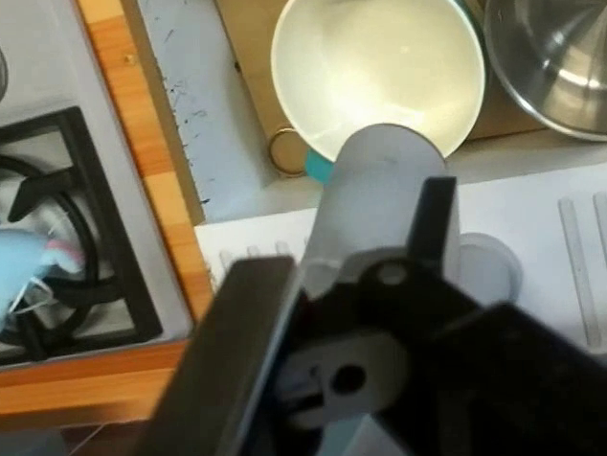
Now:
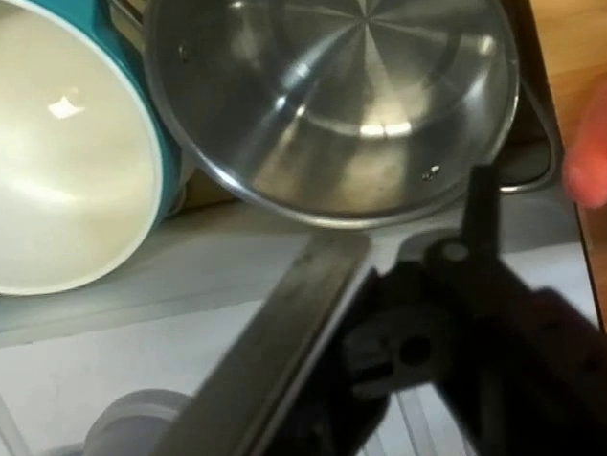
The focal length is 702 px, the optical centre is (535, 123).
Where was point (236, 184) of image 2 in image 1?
[528, 106]
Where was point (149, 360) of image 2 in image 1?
[471, 213]
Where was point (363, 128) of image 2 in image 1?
out of view
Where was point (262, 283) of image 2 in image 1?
[548, 165]
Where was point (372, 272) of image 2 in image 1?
on the gripper
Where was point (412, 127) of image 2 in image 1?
out of view
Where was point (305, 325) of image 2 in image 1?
on the gripper
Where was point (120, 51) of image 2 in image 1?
[464, 10]
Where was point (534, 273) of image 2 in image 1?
out of view
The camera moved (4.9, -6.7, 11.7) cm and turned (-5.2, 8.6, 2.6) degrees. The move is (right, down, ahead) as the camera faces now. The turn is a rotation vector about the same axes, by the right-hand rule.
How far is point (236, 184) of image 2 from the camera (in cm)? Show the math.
In image 1: (528, 106)
Lens distortion: small
Without the rotation = (528, 106) rotated by (5.2, -8.6, -2.6) degrees = (419, 44)
Shift in x = 419 - 236 = 183 px
Pixels from centre = 419 - 535 = -116 px
Depth = (focal length · move right - pixels from centre · move ahead) / shift = (702 · 4.9 - (-116) · 11.7) / 183 = (3439.8 - (-1357.2)) / 183 = 4797 / 183 = 26.2 cm
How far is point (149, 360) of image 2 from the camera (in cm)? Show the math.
In image 1: (471, 213)
Lens distortion: small
Without the rotation = (471, 213) rotated by (5.2, -8.6, -2.6) degrees = (366, 155)
Shift in x = 366 - 149 = 217 px
Pixels from centre = 366 - 535 = -169 px
Depth = (focal length · move right - pixels from centre · move ahead) / shift = (702 · 4.9 - (-169) · 11.7) / 217 = (3439.8 - (-1977.3)) / 217 = 5417.1 / 217 = 25.0 cm
